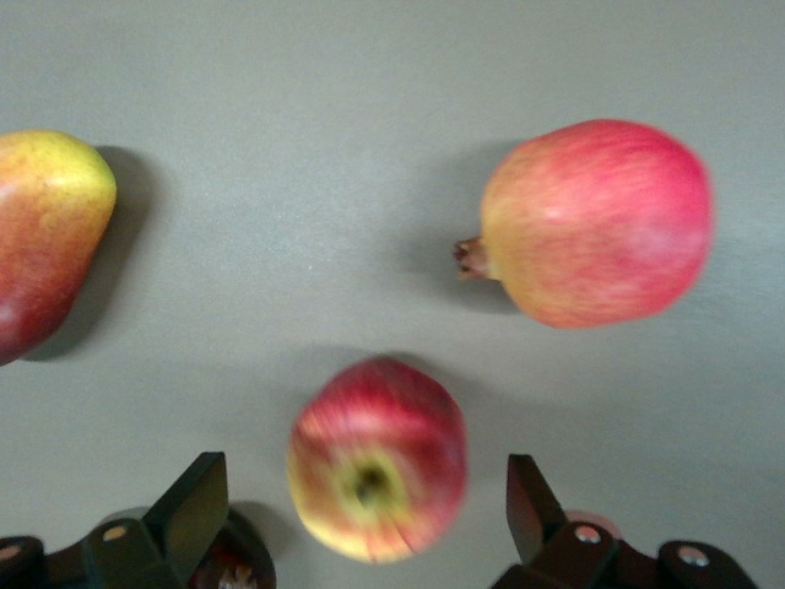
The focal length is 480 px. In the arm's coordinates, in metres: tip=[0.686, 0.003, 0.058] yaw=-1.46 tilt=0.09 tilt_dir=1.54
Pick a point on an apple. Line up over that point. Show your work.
Apple: at (377, 457)
Going straight down, the gripper lands at: (366, 479)
Gap right in the image ≈ 0.004 m
Gap up in the image ≈ 0.008 m
Image right, in the arm's axes = (cos(yaw), sin(yaw)) = (cos(-1.46), sin(-1.46)) = (0.111, -0.994)
Image up, in the arm's axes = (-sin(yaw), cos(yaw)) = (0.994, 0.111)
Move = gap right × image right + gap up × image up = 0.004 × (0.111, -0.994) + 0.008 × (0.994, 0.111) = (0.008, -0.003) m
Target = tip + move = (0.686, 0.003) + (0.008, -0.003) = (0.694, 0.000) m
Distance to move = √(0.008² + (-0.003)²) = 0.009 m
Lined up before the move (within 0.02 m)? 0.009 < 0.02, so yes
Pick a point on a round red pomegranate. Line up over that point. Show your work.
Round red pomegranate: at (597, 223)
Going straight down, the gripper lands at: (366, 479)
Gap right in the image ≈ 0.074 m
Gap up in the image ≈ 0.084 m
Image right, in the arm's axes = (cos(yaw), sin(yaw)) = (cos(-1.46), sin(-1.46)) = (0.111, -0.994)
Image up, in the arm's axes = (-sin(yaw), cos(yaw)) = (0.994, 0.111)
Move = gap right × image right + gap up × image up = 0.074 × (0.111, -0.994) + 0.084 × (0.994, 0.111) = (0.092, -0.064) m
Target = tip + move = (0.686, 0.003) + (0.092, -0.064) = (0.778, -0.061) m
Distance to move = √(0.092² + (-0.064)²) = 0.112 m
Lined up before the move (within 0.02 m)? 0.112 ≥ 0.02, so no
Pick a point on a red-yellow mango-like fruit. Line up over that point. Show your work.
Red-yellow mango-like fruit: at (43, 239)
Going straight down, the gripper lands at: (366, 479)
Gap right in the image ≈ -0.131 m
Gap up in the image ≈ 0.087 m
Image right, in the arm's axes = (cos(yaw), sin(yaw)) = (cos(-1.46), sin(-1.46)) = (0.111, -0.994)
Image up, in the arm's axes = (-sin(yaw), cos(yaw)) = (0.994, 0.111)
Move = gap right × image right + gap up × image up = -0.131 × (0.111, -0.994) + 0.087 × (0.994, 0.111) = (0.072, 0.140) m
Target = tip + move = (0.686, 0.003) + (0.072, 0.140) = (0.758, 0.143) m
Distance to move = √(0.072² + 0.140²) = 0.157 m
Lined up before the move (within 0.02 m)? 0.157 ≥ 0.02, so no
